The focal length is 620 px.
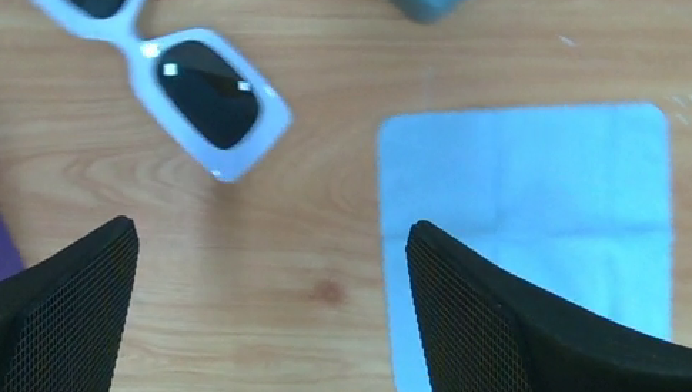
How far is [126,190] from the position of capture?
10.84 inches

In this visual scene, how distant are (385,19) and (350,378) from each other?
0.168m

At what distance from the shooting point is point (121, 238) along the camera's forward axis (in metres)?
0.136

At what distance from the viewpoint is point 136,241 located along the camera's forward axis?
0.156 m

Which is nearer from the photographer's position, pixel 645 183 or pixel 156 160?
pixel 156 160

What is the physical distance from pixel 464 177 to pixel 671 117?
0.335ft

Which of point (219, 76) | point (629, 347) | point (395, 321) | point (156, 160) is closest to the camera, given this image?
point (629, 347)

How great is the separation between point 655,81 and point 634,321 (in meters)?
0.113

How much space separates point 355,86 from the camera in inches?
11.25

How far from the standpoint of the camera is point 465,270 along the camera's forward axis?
114 millimetres

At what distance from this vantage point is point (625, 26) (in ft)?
0.984

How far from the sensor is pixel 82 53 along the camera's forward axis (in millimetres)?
267

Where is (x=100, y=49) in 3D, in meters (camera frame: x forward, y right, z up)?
(0.268, -0.113, 0.067)

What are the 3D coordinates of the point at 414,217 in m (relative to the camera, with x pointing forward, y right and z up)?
(0.294, 0.031, -0.010)

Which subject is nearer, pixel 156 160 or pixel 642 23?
pixel 156 160

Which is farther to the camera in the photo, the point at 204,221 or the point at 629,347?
the point at 204,221

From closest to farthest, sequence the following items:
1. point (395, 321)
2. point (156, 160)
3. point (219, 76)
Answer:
point (219, 76)
point (156, 160)
point (395, 321)

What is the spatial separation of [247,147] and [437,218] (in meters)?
0.096

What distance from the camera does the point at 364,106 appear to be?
0.941 feet

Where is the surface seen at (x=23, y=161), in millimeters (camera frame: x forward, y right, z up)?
(268, -149, 15)

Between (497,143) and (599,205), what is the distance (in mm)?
57

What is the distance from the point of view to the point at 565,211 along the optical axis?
0.303m

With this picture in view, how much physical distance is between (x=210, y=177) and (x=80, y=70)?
0.255ft
